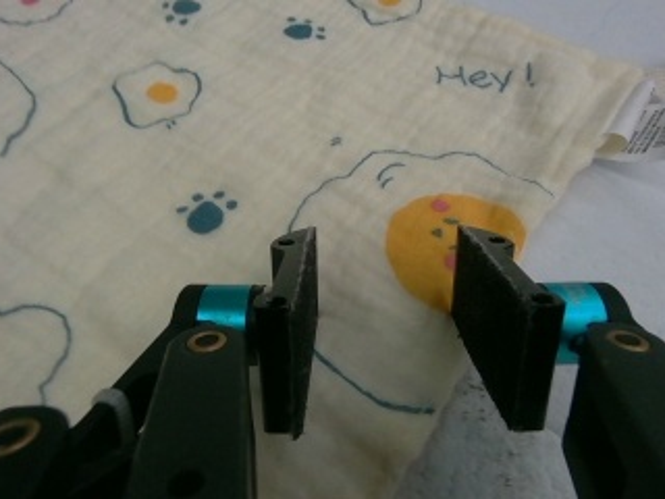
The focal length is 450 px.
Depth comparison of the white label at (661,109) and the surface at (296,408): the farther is the white label at (661,109).
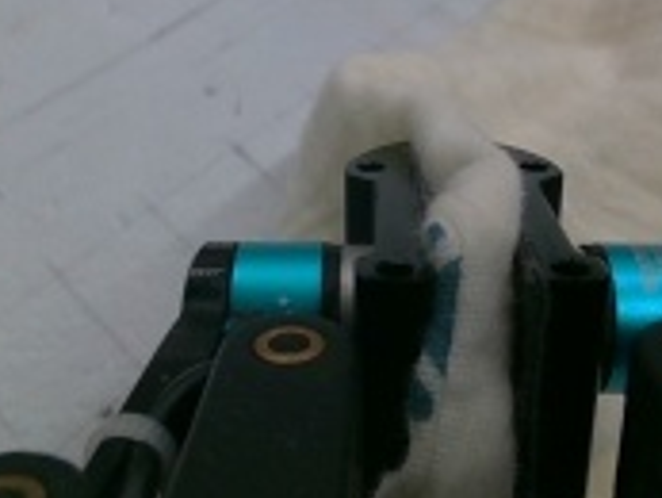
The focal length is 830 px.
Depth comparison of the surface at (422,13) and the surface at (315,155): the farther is the surface at (422,13).
